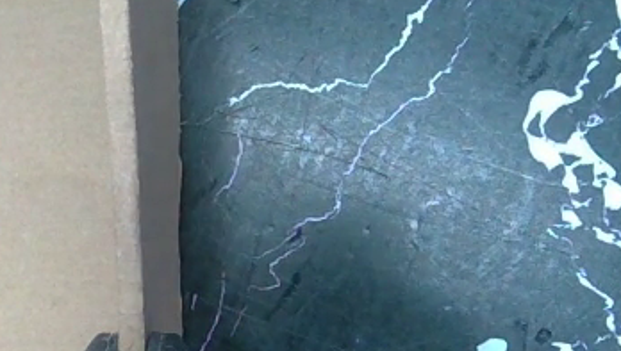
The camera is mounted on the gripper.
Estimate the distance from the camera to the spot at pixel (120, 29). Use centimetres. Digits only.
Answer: 13
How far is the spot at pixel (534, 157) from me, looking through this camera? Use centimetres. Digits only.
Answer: 19
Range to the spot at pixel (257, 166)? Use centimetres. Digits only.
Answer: 19
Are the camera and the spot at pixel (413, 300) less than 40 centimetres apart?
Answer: Yes.
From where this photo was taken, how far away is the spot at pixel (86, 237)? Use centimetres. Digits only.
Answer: 18
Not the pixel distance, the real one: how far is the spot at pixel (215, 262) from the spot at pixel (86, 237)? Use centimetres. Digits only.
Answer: 3
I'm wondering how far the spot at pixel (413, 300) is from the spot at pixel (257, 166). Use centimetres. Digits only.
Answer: 5
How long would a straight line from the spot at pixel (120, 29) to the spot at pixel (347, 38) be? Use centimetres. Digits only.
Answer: 7
